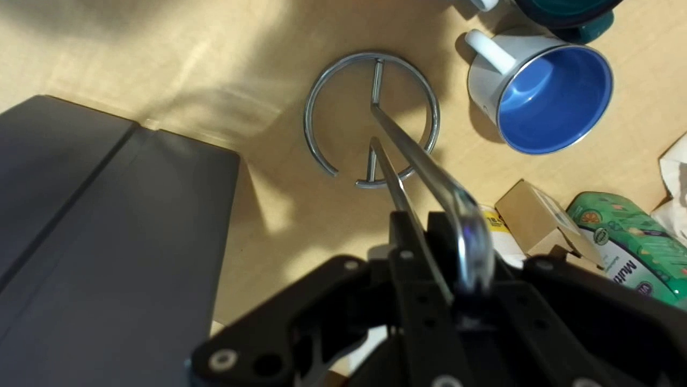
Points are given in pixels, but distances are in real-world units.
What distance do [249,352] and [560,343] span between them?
6.5 centimetres

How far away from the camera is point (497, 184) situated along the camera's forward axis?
48.1cm

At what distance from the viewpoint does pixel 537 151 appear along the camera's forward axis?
0.359 meters

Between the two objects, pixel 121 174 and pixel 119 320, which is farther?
pixel 121 174

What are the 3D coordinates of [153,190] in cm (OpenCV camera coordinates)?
(-15.5, -0.4, 31.7)

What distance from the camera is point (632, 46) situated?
400 mm

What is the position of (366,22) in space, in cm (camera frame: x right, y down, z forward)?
(1.8, -15.9, 36.3)

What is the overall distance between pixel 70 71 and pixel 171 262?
0.230 metres

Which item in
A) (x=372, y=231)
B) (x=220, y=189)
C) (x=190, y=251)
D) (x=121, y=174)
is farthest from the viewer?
(x=372, y=231)

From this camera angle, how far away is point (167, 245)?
0.274m

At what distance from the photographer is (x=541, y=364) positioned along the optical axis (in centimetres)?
7.5

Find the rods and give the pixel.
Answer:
(418,158)

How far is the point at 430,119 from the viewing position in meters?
0.424

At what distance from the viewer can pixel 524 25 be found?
14.59 inches

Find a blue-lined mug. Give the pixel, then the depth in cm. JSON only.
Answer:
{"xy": [555, 99], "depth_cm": 38.1}

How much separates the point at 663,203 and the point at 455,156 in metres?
0.309

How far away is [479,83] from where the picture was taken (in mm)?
370

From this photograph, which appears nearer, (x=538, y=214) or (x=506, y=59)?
(x=506, y=59)

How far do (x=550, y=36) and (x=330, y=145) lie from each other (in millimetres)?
229
